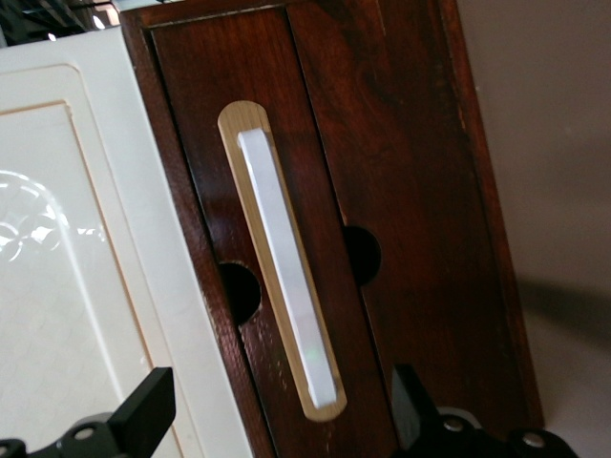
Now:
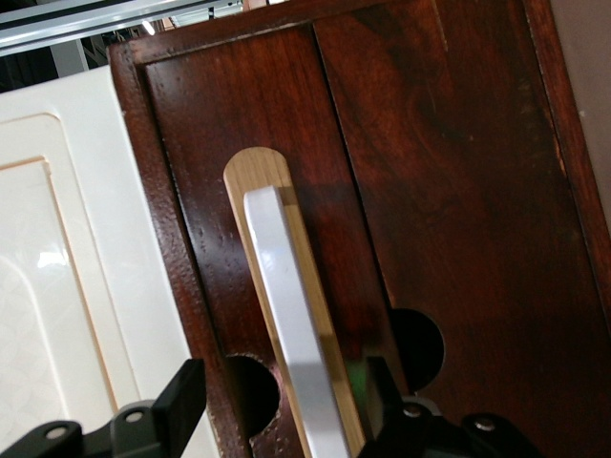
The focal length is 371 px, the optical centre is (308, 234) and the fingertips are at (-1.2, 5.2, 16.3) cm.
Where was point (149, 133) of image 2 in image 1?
[156, 85]
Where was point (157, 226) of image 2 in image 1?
[163, 161]
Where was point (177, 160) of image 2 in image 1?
[179, 109]
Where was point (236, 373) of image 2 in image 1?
[227, 277]
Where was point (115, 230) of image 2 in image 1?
[129, 164]
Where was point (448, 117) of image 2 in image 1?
[385, 85]
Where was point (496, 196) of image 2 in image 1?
[419, 145]
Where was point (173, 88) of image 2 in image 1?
[175, 50]
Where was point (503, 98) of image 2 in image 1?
[424, 74]
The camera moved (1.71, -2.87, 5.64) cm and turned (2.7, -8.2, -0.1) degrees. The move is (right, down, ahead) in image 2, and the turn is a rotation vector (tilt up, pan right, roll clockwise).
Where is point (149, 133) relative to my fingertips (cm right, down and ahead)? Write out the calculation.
Match in image 1: (156, 85)
Lens distortion: small
Corrected for the turn = (156, 85) rotated by (-2.7, 8.2, 0.1) degrees = (217, 111)
Parallax in x = 217 - 149 = 68 px
Pixels from centre = 217 - 308 = -91 px
Depth = (focal length * move right - pixels from centre * move ahead) / parallax = (371 * 1.71 - (-91) * 5.64) / 68 = (634.41 - (-513.24)) / 68 = 1147.65 / 68 = 16.9 cm
Right of the camera = (x - centre x) * depth / focal length = (149 - 308) * 16.9 / 371 = -7.2 cm
Down from the camera = (y - centre y) * depth / focal length = (133 - 234) * 16.9 / 371 = -4.6 cm
Offset = (right, down, depth) - fingertips = (-7.2, -4.6, 16.9) - (-1.2, 5.2, 16.3) = (-6.0, -9.8, 0.6) cm
Between the fingers? no
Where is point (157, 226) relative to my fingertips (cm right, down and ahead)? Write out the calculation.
Match in image 1: (163, 161)
Lens distortion: small
Corrected for the turn = (163, 161) rotated by (-2.7, 8.2, 0.1) degrees = (222, 182)
Parallax in x = 222 - 157 = 65 px
Pixels from centre = 222 - 308 = -86 px
Depth = (focal length * move right - pixels from centre * move ahead) / parallax = (371 * 1.71 - (-86) * 5.64) / 65 = (634.41 - (-485.04)) / 65 = 1119.45 / 65 = 17.2 cm
Right of the camera = (x - centre x) * depth / focal length = (157 - 308) * 17.2 / 371 = -7.0 cm
Down from the camera = (y - centre y) * depth / focal length = (226 - 234) * 17.2 / 371 = -0.4 cm
Offset = (right, down, depth) - fingertips = (-7.0, -0.4, 17.2) - (-1.2, 5.2, 16.3) = (-5.8, -5.6, 0.9) cm
Between the fingers? no
